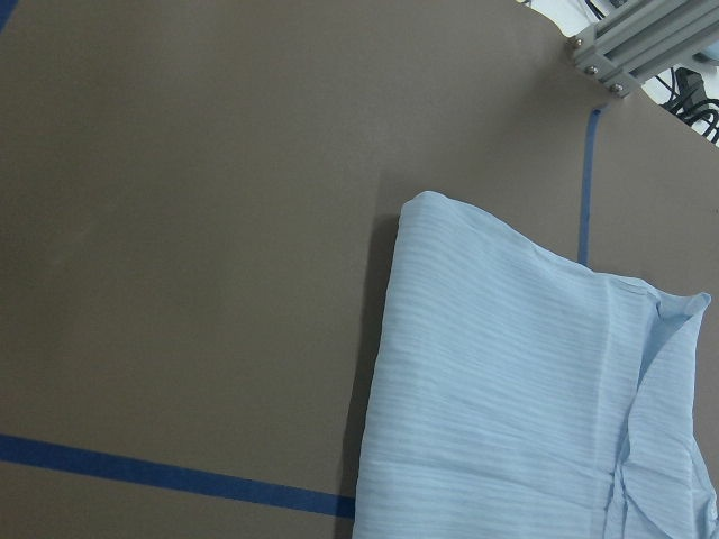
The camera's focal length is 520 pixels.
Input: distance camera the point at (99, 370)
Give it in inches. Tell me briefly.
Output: Looking through the camera, the point at (99, 370) is about 9.2 in away.
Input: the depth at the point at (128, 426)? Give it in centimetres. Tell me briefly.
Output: The point at (128, 426) lies at roughly 23.3 cm from the camera.
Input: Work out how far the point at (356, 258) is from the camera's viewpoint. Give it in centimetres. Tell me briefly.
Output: In camera coordinates, the point at (356, 258) has a depth of 31.0 cm.
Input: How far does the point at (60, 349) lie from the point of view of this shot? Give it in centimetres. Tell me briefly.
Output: The camera sees the point at (60, 349) at a depth of 22.7 cm.
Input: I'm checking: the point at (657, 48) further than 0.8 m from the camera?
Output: no
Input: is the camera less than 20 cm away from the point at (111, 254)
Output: no
